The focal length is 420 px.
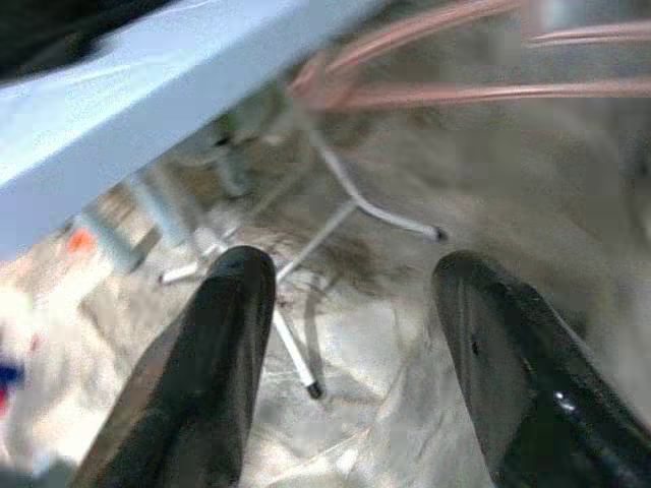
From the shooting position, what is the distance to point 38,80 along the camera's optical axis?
345 mm

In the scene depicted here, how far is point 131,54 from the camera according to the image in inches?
13.19

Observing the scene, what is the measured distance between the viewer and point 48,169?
25.0 cm

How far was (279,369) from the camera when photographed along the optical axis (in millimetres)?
926

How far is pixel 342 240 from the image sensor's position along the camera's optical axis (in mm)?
1117

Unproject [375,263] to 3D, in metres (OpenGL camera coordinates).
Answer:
(0.116, -0.053, -1.045)

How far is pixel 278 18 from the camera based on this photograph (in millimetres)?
324

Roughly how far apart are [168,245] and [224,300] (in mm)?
1278

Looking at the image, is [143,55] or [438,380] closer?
[143,55]

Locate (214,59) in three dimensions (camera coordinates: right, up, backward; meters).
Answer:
(-0.083, 0.132, -0.298)

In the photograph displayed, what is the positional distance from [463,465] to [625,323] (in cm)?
42.8

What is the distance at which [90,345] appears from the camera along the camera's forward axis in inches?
42.77

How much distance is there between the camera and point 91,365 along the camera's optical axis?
1045mm

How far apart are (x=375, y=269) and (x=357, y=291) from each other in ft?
0.24

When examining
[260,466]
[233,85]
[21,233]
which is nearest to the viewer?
[21,233]

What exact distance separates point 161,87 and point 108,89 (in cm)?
4.8

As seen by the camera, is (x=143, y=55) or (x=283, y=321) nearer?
(x=143, y=55)

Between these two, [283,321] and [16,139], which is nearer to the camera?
[16,139]

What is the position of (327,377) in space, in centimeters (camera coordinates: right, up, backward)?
(-0.6, -29.0, -89.2)

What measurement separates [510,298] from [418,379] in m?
0.84

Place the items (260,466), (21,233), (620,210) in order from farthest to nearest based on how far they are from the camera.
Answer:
(620,210) → (260,466) → (21,233)

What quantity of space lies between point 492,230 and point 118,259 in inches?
40.45

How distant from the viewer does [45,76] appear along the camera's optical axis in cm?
34.9
